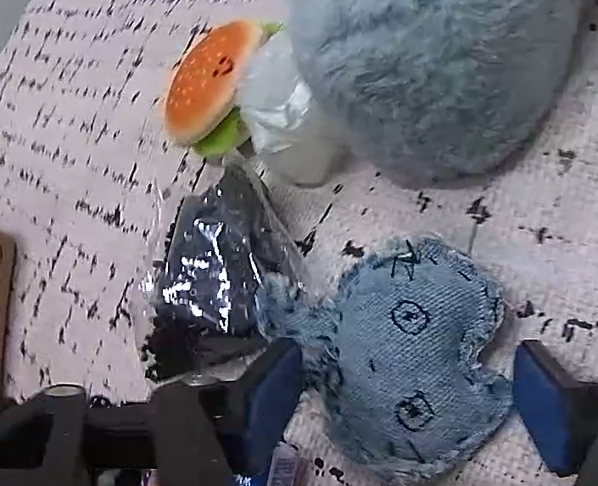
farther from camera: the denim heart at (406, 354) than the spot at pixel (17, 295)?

No

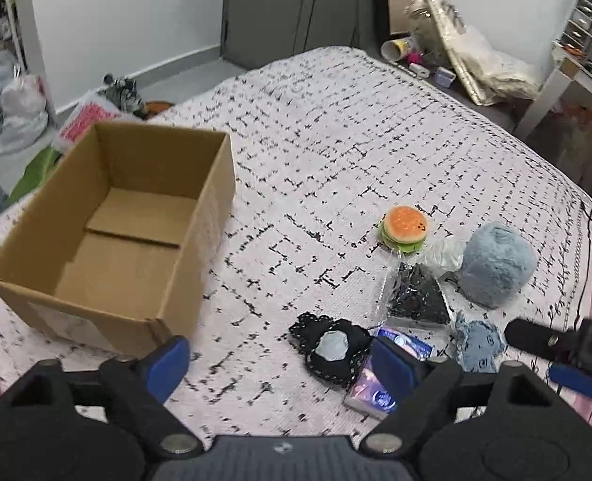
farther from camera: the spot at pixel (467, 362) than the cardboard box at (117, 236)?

No

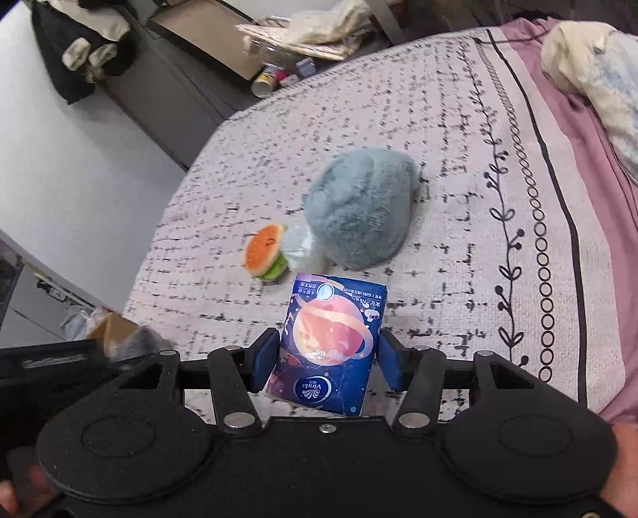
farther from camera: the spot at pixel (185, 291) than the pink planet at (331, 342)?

Yes

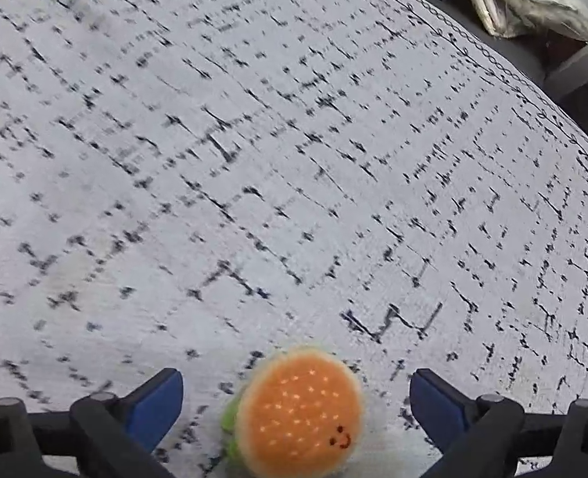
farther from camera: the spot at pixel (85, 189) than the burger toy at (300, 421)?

Yes

